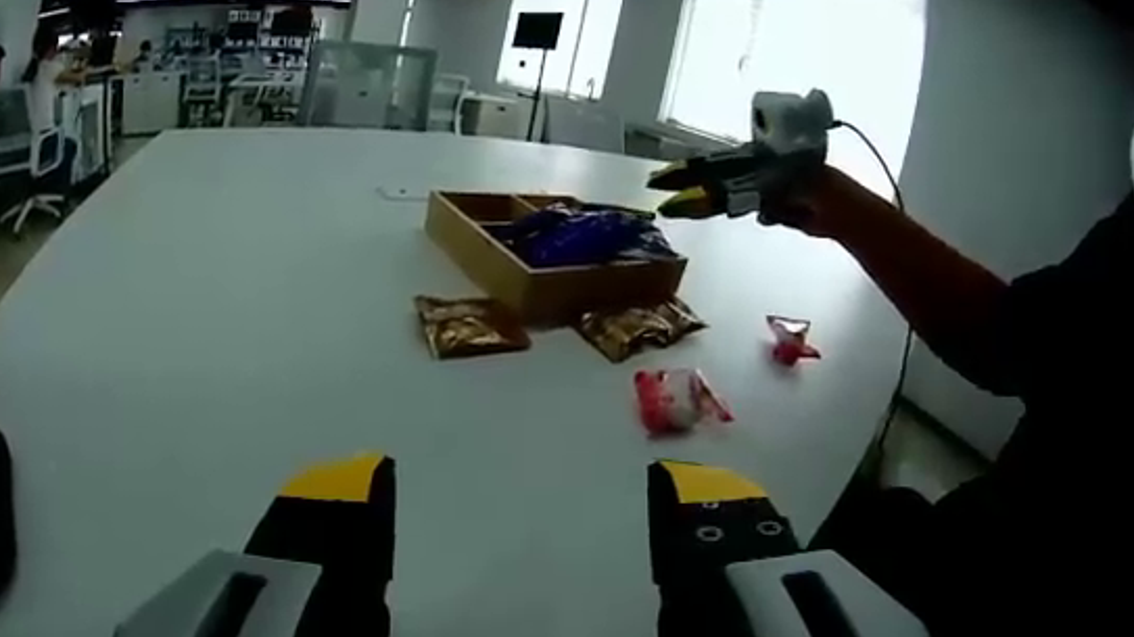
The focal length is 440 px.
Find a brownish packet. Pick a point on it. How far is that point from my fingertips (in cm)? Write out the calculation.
Where the fingertips would meet: pixel (506, 429), depth ≈ 12.4 cm
Brownish packet: pixel (464, 326), depth ≈ 30.5 cm
Forward = object depth - fingertip depth = 30.5 - 12.4 = 18.1 cm
Right of the fingertips ≈ -3.3 cm
Down from the fingertips ≈ -0.4 cm
Straight-line distance = sqrt(forward^2 + right^2 + down^2) = sqrt(18.1^2 + (-3.3)^2 + (-0.4)^2) = 18.4 cm
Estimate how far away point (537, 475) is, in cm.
20.5
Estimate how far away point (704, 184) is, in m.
0.390
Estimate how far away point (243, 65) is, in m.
4.098
